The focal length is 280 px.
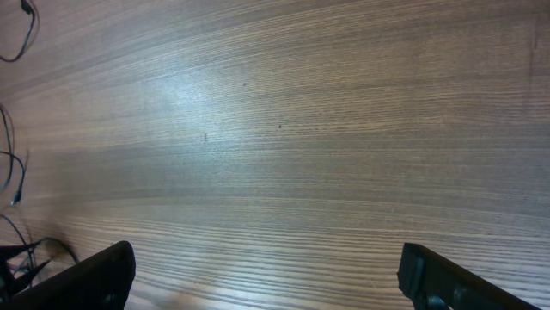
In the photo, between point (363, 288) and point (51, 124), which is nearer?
point (363, 288)

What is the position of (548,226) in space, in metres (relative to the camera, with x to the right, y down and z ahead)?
(0.283, 0.074, 0.284)

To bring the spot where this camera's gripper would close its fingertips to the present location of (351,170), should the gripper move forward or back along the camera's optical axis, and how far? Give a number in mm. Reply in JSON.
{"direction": "forward", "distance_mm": 247}

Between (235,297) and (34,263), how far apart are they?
44.4cm

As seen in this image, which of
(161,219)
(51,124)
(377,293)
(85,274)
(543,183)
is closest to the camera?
(85,274)

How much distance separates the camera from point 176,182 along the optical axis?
0.42 meters

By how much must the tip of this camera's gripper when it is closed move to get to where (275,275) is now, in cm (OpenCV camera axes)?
(0.5, 13.3, 29.2)

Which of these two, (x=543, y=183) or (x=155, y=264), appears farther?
(x=155, y=264)

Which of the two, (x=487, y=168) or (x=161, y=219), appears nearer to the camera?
(x=487, y=168)

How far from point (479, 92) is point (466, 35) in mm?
62

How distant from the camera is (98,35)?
1.476ft

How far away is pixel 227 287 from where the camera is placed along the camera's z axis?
0.41 meters

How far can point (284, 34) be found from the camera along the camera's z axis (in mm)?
353

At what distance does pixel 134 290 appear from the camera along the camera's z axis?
0.47m

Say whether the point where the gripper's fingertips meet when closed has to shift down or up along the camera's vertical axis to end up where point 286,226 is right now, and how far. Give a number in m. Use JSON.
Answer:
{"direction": "down", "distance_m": 0.061}

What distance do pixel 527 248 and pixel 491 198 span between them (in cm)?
6.1

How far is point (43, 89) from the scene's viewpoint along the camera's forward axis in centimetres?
50.2

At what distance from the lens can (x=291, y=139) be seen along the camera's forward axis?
0.36m

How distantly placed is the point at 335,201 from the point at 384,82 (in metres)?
0.15

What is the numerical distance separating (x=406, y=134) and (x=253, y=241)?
0.24 meters

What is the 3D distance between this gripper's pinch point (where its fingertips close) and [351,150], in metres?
0.27

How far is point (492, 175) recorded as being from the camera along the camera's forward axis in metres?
0.29

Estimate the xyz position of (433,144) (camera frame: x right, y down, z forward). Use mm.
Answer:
(181, -11, 310)

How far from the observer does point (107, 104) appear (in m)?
0.46

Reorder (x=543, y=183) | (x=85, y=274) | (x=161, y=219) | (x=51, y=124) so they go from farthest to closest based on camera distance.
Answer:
(x=51, y=124), (x=161, y=219), (x=543, y=183), (x=85, y=274)

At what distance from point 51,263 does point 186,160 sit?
0.39 metres

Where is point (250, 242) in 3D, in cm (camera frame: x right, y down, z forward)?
(-3.1, 12.5, 39.4)
